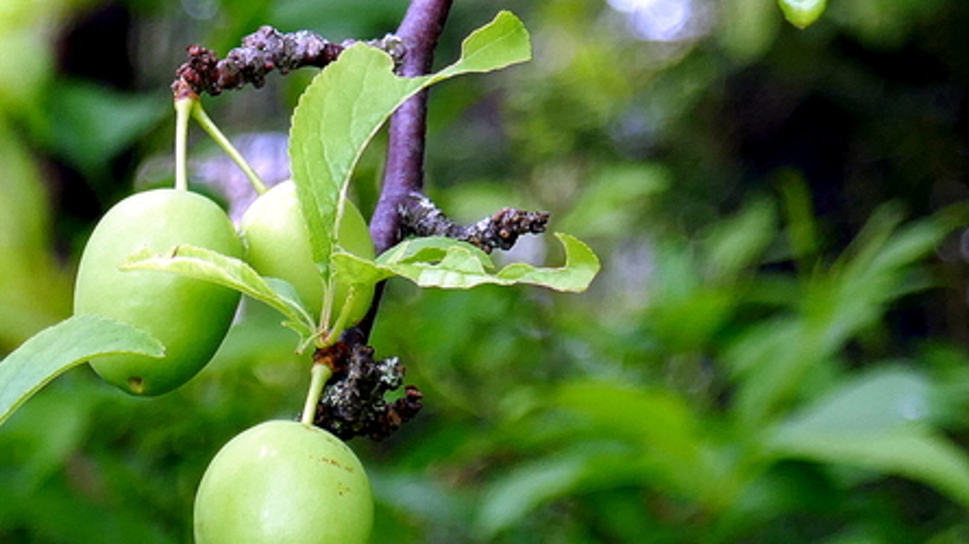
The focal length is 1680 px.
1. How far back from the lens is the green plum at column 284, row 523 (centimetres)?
23.8 centimeters.
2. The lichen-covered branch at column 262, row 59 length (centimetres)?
3.5 centimeters.
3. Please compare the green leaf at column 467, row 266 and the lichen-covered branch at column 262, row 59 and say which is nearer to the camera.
The green leaf.
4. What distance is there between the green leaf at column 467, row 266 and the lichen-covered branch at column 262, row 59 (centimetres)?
6.0 centimeters.
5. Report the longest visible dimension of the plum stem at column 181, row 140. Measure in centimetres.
1.4 centimeters.
